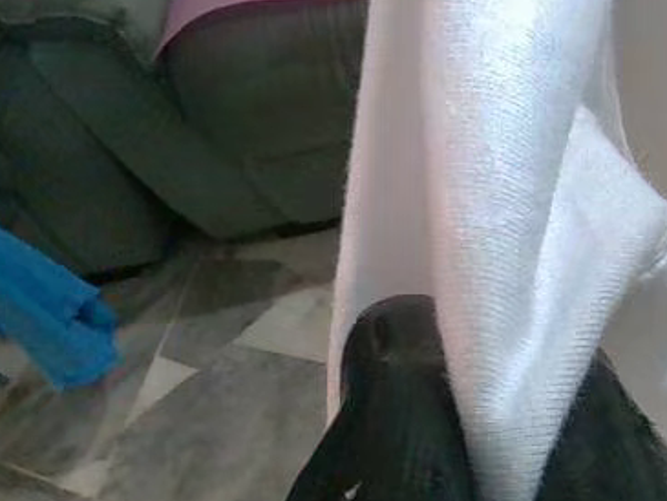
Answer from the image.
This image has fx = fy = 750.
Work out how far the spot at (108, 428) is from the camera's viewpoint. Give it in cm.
117.0 centimetres
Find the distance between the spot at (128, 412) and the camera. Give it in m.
1.176 metres
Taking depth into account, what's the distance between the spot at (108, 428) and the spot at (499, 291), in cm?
119.2 centimetres
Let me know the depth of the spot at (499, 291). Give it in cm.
6.5 centimetres
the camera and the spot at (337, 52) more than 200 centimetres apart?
no
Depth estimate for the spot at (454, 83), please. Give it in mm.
74 millimetres
